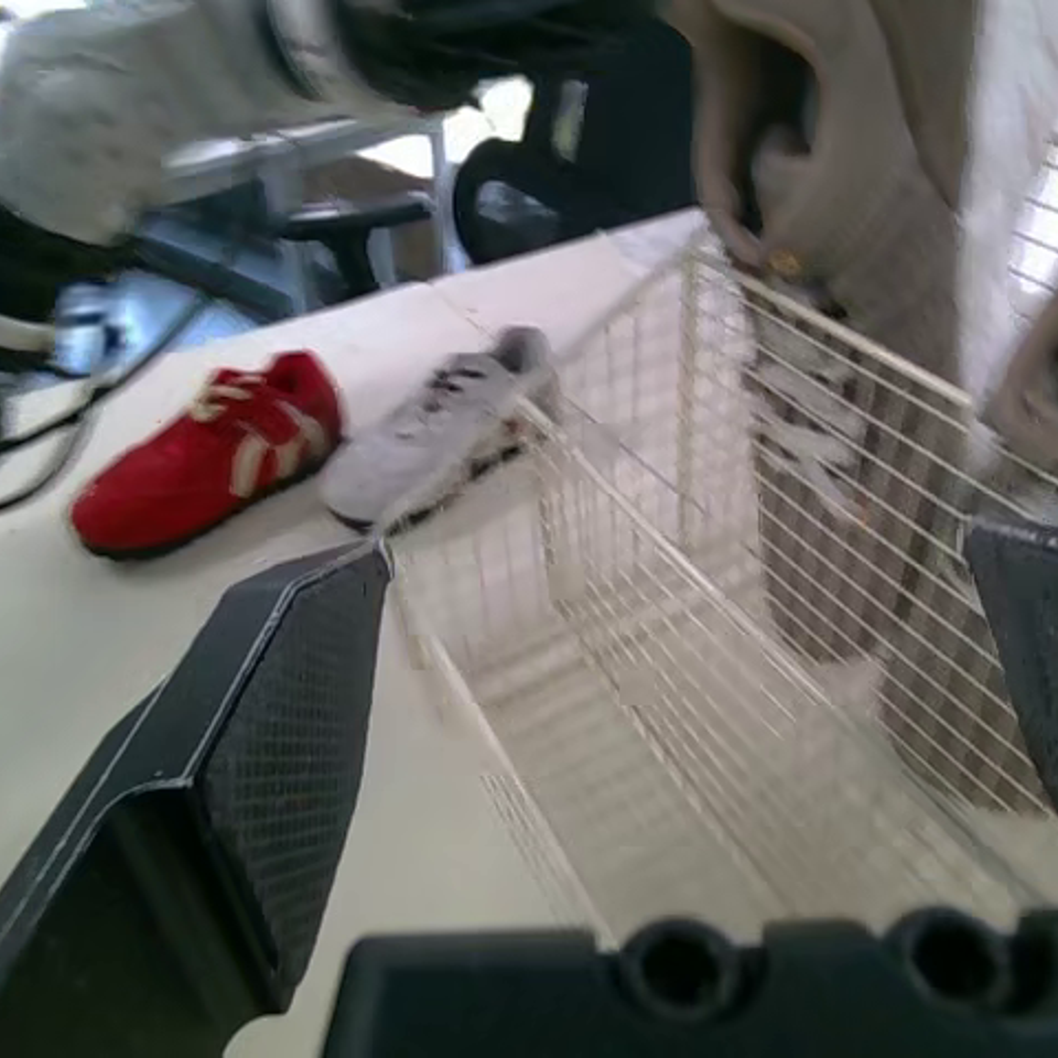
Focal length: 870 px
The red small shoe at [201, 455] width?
2.5 inches
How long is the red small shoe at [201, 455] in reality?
6.2 inches
